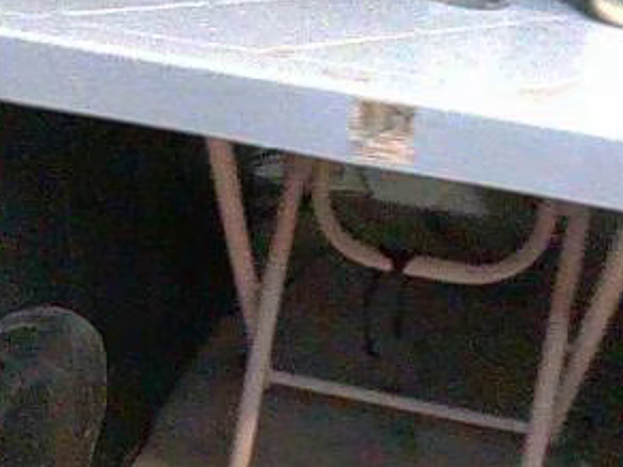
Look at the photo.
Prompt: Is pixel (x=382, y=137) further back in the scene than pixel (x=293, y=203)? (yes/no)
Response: no

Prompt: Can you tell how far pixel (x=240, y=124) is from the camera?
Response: ~46.0cm

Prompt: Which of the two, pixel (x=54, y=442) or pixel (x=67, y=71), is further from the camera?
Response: pixel (x=67, y=71)

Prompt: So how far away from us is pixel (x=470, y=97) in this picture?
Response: ~43.8cm

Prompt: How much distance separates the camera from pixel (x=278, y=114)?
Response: ~44.9cm

